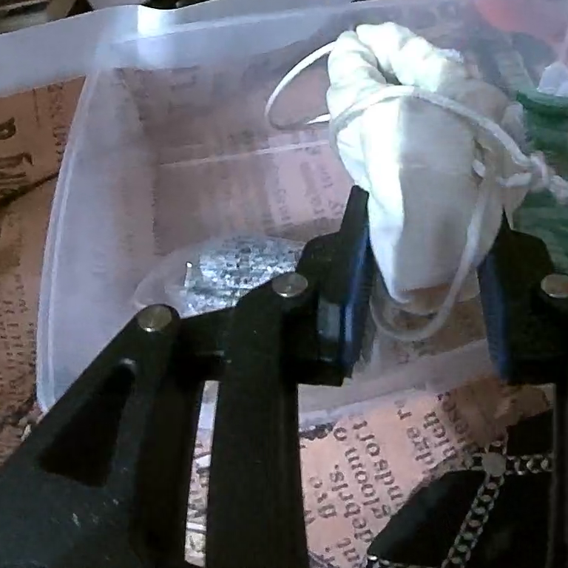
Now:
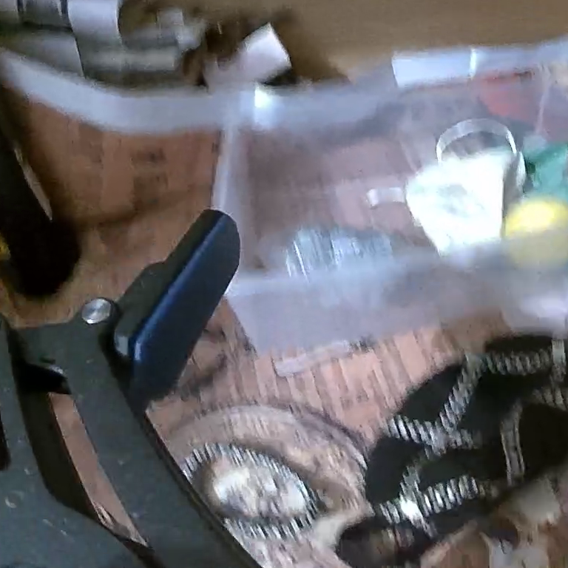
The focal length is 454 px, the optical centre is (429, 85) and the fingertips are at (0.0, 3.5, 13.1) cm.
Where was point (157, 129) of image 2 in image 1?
out of view
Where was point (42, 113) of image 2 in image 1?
out of view
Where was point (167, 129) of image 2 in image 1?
[6, 89]
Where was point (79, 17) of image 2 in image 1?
out of view
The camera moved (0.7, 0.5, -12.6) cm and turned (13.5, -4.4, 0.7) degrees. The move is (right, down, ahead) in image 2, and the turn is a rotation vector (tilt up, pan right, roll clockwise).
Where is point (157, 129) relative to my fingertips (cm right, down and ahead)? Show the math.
Same point in image 1: out of view, so can't triangulate
Estimated depth ≈ 25.7 cm
Right of the camera ≈ -17.7 cm
Down from the camera ≈ 2.9 cm
Offset = (right, down, depth) − fingertips = (-17.7, 2.9, 25.7) − (0.0, 3.5, 13.1) = (-17.7, -0.6, 12.6) cm
Between the fingers? no
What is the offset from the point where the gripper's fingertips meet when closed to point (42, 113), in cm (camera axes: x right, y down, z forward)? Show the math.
Same point in image 1: out of view, so can't triangulate
Estimated depth ≈ 21.5 cm
Right of the camera ≈ -25.2 cm
Down from the camera ≈ 1.8 cm
Offset = (right, down, depth) − fingertips = (-25.2, 1.8, 21.5) − (0.0, 3.5, 13.1) = (-25.2, -1.7, 8.4) cm
Between the fingers? no
